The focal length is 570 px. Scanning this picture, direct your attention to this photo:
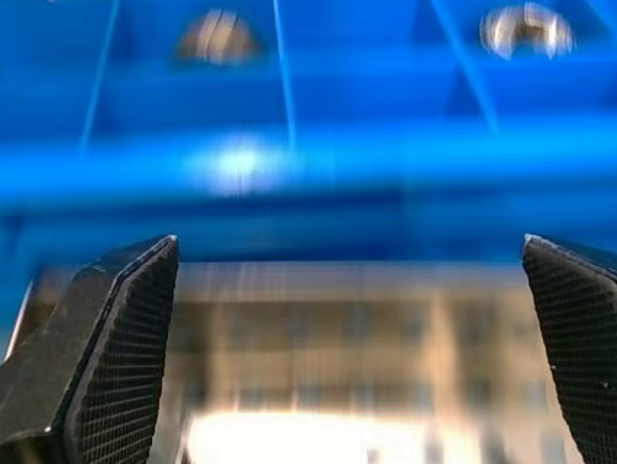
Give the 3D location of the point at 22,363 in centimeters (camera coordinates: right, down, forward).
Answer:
(-3.2, 1.5, 6.3)

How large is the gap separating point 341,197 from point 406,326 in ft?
0.150

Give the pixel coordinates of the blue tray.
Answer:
[262,157]

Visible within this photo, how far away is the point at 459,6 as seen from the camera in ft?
0.676

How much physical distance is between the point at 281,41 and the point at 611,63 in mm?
103

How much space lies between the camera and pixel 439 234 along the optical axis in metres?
0.135

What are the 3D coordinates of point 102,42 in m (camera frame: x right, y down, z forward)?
(-0.075, -0.068, 0.199)

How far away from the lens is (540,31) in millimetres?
191

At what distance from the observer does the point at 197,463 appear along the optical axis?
0.136m

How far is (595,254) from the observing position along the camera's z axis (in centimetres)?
8.8

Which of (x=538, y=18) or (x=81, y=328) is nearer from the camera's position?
(x=81, y=328)

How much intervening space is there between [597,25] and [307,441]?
0.519 feet

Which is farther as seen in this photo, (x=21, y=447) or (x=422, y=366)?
(x=422, y=366)

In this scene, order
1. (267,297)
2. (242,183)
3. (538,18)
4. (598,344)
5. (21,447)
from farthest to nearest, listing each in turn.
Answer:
(538,18) → (267,297) → (242,183) → (598,344) → (21,447)

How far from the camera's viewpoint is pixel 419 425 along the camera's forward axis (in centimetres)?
14.6

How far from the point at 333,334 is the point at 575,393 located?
6.8 cm

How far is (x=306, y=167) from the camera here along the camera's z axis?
11.8 cm

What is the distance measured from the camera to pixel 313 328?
0.148 meters
